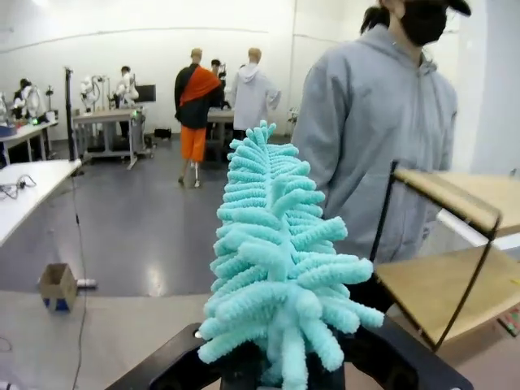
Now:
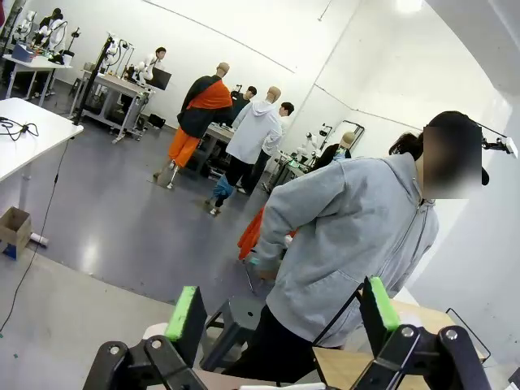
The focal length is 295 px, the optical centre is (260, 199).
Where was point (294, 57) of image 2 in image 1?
[262, 17]
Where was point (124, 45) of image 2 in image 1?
[99, 80]
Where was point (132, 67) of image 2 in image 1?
[114, 94]
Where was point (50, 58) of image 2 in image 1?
[36, 123]
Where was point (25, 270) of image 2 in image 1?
[82, 317]
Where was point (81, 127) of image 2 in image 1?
[79, 162]
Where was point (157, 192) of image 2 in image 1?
[188, 195]
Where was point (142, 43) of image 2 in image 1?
[114, 70]
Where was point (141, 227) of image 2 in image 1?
[183, 231]
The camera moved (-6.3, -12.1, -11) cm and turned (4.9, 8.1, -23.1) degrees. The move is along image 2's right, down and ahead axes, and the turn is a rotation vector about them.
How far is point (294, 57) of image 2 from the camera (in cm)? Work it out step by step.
Match in image 1: (262, 17)
Lens distortion: too large to triangulate
Estimated depth ≈ 619.3 cm
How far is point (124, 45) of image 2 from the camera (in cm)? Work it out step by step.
Match in image 1: (99, 80)
Lens distortion: too large to triangulate
Estimated depth ≈ 461.9 cm
